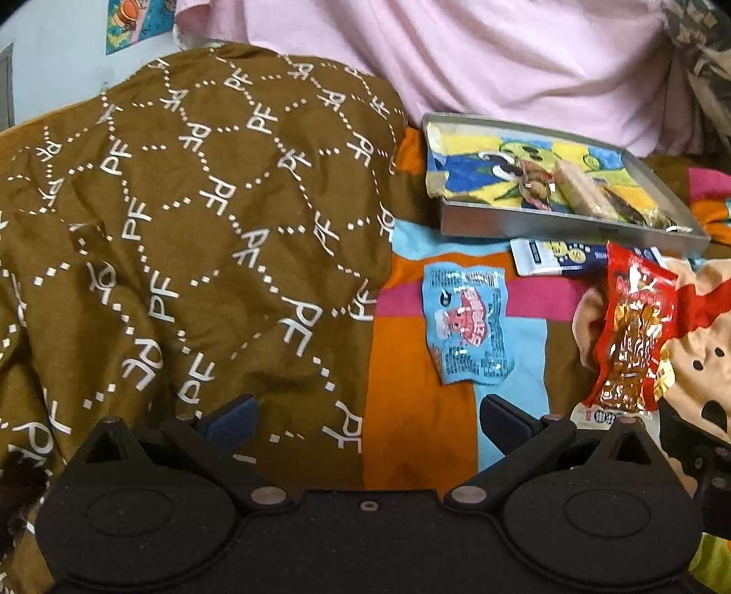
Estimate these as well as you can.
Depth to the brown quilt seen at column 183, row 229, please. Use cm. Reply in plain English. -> The z-distance from the camera to the brown quilt seen at column 183, row 229 is 22.2 centimetres.
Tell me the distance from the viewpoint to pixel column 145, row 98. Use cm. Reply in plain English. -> The camera is separated from pixel column 145, row 98 by 23.6 centimetres.
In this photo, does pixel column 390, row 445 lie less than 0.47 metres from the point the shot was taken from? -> yep
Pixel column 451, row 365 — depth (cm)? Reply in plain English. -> Pixel column 451, row 365 has a depth from the camera of 22.1 centimetres.
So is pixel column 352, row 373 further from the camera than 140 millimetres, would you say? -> yep
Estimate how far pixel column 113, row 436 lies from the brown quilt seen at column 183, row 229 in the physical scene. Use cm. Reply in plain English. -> The segment joining the brown quilt seen at column 183, row 229 and pixel column 113, row 436 has a length of 19.3 centimetres.
